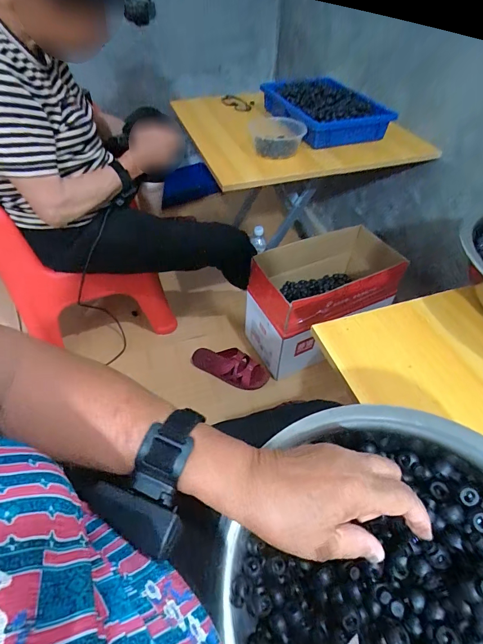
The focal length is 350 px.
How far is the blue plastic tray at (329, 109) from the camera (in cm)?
101.5
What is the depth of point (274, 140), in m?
0.89
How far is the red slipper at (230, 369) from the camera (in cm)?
102.6
